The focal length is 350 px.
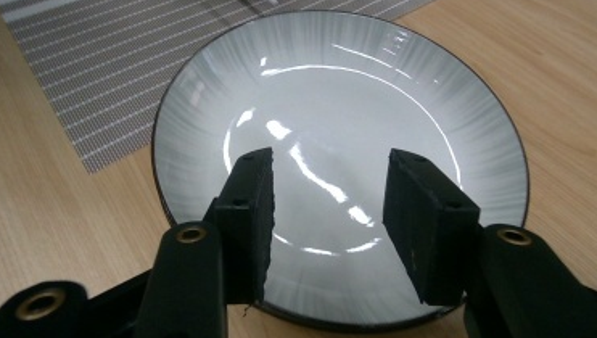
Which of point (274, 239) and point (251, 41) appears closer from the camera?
point (274, 239)

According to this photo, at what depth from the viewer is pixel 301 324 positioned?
0.410 feet

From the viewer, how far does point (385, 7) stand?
287mm

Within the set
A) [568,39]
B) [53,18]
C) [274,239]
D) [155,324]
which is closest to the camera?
[155,324]

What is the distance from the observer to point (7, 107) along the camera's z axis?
206mm

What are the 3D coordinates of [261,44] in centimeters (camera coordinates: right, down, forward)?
(-2.2, -7.5, 20.8)

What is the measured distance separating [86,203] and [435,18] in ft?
0.94

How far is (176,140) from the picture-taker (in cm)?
16.8

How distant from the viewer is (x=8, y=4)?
0.25 m

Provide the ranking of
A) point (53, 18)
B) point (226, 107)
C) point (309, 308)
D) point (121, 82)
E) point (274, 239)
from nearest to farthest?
point (309, 308) < point (274, 239) < point (226, 107) < point (121, 82) < point (53, 18)

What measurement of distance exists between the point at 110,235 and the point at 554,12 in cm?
38.7

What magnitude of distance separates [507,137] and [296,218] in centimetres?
11.4

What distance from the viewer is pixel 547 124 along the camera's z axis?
0.23m

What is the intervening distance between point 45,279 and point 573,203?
282mm

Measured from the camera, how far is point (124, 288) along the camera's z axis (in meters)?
0.07

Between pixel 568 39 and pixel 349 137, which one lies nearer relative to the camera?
pixel 349 137

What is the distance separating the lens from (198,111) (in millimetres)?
185

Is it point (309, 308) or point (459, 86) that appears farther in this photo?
point (459, 86)

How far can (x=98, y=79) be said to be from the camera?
22.2 centimetres

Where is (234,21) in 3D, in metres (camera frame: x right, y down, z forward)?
(-0.049, -0.112, 0.262)

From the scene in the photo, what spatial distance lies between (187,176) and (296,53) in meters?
0.10

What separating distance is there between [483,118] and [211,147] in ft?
0.48

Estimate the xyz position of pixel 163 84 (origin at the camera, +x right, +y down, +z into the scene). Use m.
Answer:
(-0.088, -0.055, 0.224)
